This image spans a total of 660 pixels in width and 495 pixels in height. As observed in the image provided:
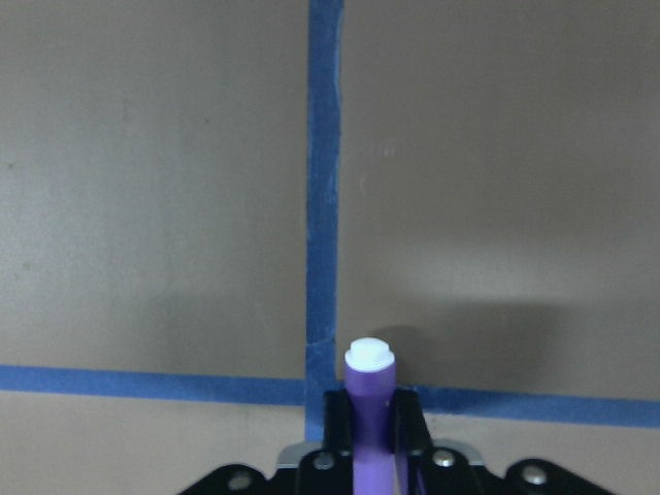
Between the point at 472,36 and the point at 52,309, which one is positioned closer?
the point at 472,36

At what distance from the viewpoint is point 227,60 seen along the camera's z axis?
141 millimetres

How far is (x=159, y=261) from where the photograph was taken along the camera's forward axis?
155 millimetres

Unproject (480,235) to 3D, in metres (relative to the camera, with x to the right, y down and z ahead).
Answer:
(0.044, -0.003, 0.145)

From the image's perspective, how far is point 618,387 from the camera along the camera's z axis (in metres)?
0.151

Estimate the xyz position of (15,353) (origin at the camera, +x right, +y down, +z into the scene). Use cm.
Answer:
(-11.2, 3.7, 16.6)

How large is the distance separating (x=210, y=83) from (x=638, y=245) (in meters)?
0.137

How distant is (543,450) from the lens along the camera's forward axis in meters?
0.158

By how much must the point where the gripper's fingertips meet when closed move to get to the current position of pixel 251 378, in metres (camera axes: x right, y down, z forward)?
(-0.040, -0.014, 0.001)

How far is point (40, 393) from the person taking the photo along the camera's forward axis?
0.169 meters

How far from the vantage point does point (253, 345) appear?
158 millimetres

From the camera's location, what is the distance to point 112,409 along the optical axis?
0.168m

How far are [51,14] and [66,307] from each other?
0.092 metres

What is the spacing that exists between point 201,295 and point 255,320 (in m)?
0.019

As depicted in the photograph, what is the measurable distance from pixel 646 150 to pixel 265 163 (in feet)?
0.364

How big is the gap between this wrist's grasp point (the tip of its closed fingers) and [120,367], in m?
0.087

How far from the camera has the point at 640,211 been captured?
0.140 m

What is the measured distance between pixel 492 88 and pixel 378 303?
0.072 m

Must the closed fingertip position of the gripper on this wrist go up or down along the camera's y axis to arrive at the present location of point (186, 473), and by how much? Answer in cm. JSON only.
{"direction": "down", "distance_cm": 2.3}

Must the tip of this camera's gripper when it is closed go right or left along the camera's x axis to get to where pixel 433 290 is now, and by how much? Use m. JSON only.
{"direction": "right", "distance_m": 0.019}

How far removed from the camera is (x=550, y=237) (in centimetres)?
14.4

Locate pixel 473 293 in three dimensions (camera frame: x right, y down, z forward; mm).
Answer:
(43, 15, 149)

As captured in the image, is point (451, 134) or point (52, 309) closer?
point (451, 134)

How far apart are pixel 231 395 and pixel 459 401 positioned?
0.076 meters
